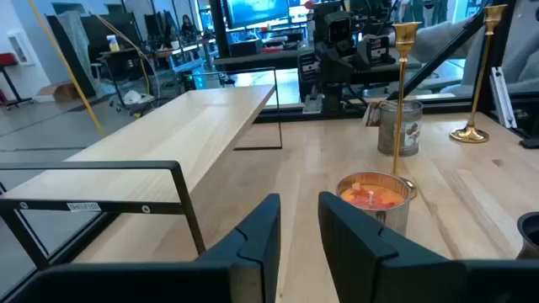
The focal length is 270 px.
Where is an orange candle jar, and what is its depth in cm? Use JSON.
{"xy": [375, 192], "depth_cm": 31.0}
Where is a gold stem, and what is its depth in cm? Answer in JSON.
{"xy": [402, 60], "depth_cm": 35.2}
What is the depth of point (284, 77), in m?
1.113
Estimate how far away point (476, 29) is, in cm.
59.7
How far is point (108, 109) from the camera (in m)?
4.363
